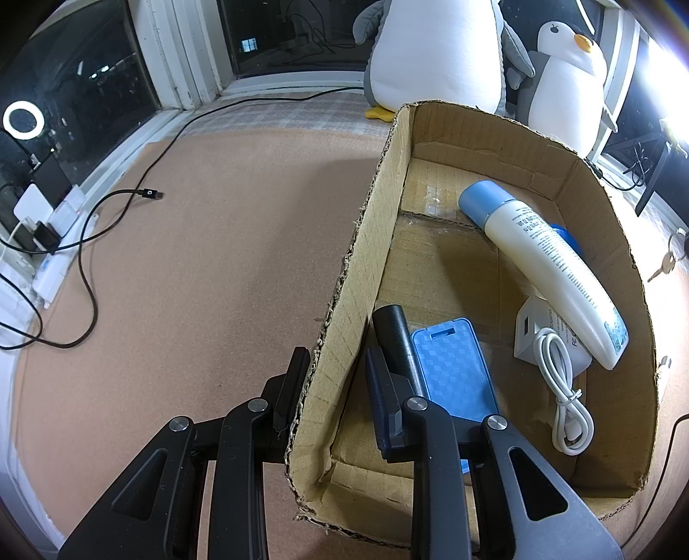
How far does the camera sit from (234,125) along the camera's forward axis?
29.6cm

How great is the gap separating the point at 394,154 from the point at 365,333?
10.7cm

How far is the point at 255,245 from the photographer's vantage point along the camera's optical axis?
18.0 centimetres

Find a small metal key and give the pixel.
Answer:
[665, 264]

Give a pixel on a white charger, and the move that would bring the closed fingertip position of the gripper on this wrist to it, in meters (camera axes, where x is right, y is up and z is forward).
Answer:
(538,340), offset (0.095, 0.010, -0.031)

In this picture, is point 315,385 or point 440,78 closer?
point 315,385

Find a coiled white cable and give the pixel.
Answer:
[564, 387]

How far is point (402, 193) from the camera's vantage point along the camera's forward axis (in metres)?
0.19

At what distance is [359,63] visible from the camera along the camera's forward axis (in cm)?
31.9

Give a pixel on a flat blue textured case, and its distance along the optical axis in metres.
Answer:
(452,370), 0.118 metres

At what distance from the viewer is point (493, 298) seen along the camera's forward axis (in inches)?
5.68

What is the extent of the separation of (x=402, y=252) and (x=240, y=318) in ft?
0.36

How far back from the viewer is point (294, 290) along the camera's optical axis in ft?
0.53

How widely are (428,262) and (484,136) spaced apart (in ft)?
0.44

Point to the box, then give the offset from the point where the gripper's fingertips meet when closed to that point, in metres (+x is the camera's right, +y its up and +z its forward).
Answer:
(357, 275), offset (0.007, 0.039, -0.028)

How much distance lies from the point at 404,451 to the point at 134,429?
167mm

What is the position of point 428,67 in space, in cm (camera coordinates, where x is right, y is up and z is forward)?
(9.1, 22.6, 19.3)

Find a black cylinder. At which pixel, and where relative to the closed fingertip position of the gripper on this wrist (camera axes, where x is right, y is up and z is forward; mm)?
(396, 340), offset (27, 11, -11)

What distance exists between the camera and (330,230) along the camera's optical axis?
182 mm

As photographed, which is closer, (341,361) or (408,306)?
(341,361)

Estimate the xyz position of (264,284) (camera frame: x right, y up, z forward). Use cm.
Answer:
(-4.7, 0.2, 16.3)

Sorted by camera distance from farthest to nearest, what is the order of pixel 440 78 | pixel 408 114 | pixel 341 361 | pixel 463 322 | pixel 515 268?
pixel 440 78 → pixel 408 114 → pixel 515 268 → pixel 463 322 → pixel 341 361

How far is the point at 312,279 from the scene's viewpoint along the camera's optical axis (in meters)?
0.16
